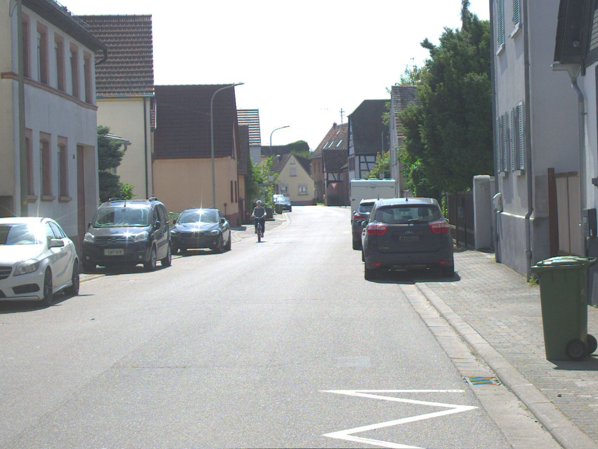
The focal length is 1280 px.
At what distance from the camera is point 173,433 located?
866 centimetres

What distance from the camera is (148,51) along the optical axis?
6094 centimetres

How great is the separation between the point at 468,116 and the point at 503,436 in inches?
1200

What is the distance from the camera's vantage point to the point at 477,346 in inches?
532

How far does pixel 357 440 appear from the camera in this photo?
8.19 metres

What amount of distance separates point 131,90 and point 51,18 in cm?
2670

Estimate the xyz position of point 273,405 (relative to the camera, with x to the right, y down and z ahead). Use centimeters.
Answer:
(-20, 137, 978)

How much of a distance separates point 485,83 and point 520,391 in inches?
1089

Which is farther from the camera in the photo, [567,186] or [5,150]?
[5,150]

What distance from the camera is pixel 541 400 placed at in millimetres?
9692

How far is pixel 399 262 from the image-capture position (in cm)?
2491

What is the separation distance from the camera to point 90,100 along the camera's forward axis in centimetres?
3695

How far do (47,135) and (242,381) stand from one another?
71.1ft

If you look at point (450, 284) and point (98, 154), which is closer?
point (450, 284)

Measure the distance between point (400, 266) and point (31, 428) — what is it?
16.9 meters

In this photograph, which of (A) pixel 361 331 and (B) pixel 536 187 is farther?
(B) pixel 536 187

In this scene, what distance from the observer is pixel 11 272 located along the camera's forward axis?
19.9 m

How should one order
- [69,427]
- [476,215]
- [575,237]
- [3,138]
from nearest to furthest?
[69,427], [575,237], [3,138], [476,215]

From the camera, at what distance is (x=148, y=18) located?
6252 centimetres

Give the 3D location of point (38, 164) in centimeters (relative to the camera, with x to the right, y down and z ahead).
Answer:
(-633, -145, 3122)

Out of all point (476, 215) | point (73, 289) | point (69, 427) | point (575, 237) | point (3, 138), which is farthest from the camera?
point (476, 215)

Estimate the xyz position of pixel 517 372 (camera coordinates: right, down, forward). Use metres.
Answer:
(1.91, 1.29, 11.21)

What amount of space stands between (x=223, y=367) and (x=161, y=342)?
2372 millimetres
